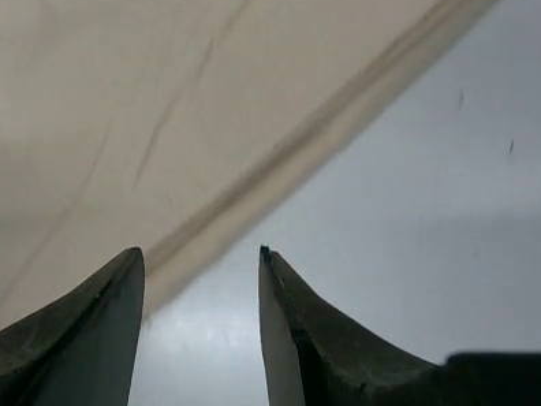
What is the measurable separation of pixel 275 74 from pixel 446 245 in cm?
13.5

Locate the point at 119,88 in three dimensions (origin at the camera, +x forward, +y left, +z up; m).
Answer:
(0.344, 0.099, 0.075)

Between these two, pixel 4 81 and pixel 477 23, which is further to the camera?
pixel 4 81

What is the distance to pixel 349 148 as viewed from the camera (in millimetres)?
307

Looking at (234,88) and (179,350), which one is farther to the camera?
(179,350)

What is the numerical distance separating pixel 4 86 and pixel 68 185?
8.9cm

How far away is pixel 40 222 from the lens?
0.37 metres

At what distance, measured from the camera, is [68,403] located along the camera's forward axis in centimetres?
7.9

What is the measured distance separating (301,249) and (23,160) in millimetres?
209

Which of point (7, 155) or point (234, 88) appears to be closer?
point (234, 88)

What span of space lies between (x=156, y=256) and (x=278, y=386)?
0.25 m

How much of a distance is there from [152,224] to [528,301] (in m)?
0.22

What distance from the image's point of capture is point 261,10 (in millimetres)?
314

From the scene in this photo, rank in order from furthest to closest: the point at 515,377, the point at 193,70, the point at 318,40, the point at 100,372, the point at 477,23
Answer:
the point at 193,70
the point at 318,40
the point at 477,23
the point at 100,372
the point at 515,377

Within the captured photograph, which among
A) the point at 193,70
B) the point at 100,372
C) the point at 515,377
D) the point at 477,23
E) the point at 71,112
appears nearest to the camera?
the point at 515,377

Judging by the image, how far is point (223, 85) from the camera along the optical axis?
0.32 metres

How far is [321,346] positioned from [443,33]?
0.813 feet

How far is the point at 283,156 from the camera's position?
0.32 metres

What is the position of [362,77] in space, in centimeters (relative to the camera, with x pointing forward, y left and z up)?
(30.2, -5.0, 7.0)

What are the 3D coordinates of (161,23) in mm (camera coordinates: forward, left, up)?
(332, 69, 113)

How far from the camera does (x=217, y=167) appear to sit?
1.083 feet

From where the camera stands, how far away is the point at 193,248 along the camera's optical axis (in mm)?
340

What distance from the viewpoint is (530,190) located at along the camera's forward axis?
28.5cm
